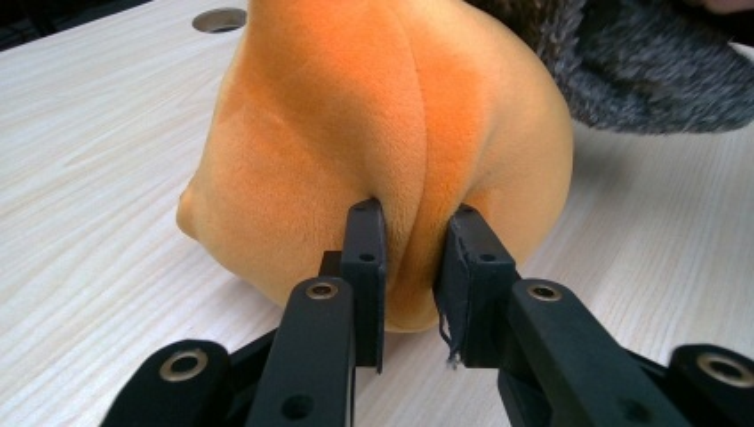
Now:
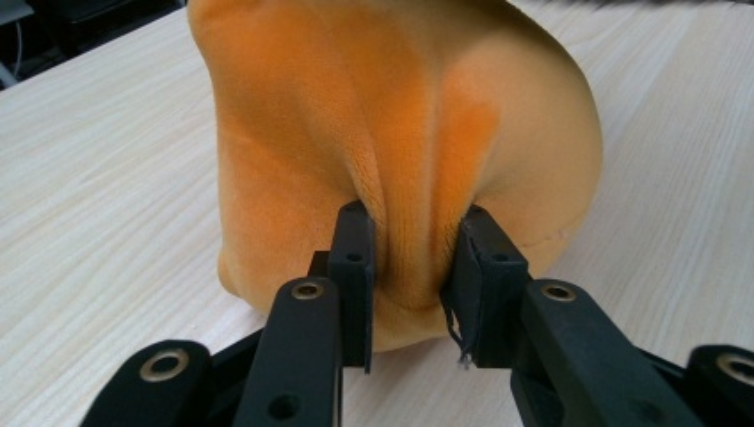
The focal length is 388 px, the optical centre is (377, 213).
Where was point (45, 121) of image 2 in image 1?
[24, 97]
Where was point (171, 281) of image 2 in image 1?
[165, 278]
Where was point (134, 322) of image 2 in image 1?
[123, 320]
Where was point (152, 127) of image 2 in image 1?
[145, 112]
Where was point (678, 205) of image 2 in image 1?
[677, 228]
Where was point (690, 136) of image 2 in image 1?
[687, 162]
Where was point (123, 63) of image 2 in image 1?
[114, 42]
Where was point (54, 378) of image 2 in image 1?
[30, 377]
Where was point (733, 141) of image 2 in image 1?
[726, 170]
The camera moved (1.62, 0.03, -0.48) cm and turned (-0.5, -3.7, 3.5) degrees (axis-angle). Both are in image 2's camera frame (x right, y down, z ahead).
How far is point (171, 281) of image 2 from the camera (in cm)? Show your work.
Match in image 1: (165, 278)
Lens distortion: small
With the camera's turn undone = (165, 278) rotated by (0.5, 3.7, -3.5) degrees = (201, 284)
Shift in x = 201 - 171 = 30 px
Pixels from centre = 201 - 377 = -176 px
Depth = (focal length · move right - pixels from centre · move ahead) / shift = (388 · 1.62 - (-176) · (-0.48)) / 30 = (628.56 - 84.48) / 30 = 544.08 / 30 = 18.1 cm
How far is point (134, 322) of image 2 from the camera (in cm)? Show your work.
Match in image 1: (123, 320)
Lens distortion: small
With the camera's turn undone = (123, 320) rotated by (0.5, 3.7, -3.5) degrees = (164, 326)
Shift in x = 164 - 134 = 30 px
Pixels from centre = 164 - 377 = -213 px
Depth = (focal length · move right - pixels from centre · move ahead) / shift = (388 · 1.62 - (-213) · (-0.48)) / 30 = (628.56 - 102.24) / 30 = 526.32 / 30 = 17.5 cm
